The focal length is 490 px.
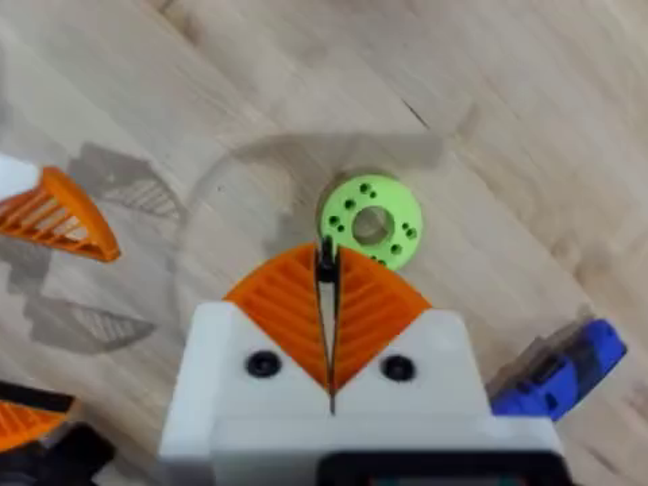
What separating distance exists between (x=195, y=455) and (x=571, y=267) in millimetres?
461

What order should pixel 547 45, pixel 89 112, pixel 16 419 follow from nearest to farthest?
pixel 16 419
pixel 89 112
pixel 547 45

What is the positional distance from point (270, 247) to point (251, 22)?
0.628 feet

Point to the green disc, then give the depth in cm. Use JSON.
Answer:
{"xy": [370, 223], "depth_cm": 44.4}

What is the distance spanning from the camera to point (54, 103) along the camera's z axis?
402 millimetres

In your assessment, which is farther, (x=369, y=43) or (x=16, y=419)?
(x=369, y=43)

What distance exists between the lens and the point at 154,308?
441 mm

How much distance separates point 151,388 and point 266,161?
9.14 inches

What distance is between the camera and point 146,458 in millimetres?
466

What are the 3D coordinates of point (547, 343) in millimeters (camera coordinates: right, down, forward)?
(219, 99, 488)

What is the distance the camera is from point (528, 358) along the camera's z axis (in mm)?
489

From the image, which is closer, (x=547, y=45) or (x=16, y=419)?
(x=16, y=419)

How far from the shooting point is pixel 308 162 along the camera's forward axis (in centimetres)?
43.2

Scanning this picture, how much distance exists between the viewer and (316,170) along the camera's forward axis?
434mm

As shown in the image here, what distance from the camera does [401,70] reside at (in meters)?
0.427

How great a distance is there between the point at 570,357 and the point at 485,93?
25.5 centimetres

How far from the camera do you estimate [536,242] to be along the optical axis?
0.468 m

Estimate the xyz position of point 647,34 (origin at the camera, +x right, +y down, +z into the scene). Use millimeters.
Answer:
(291, -189, 444)
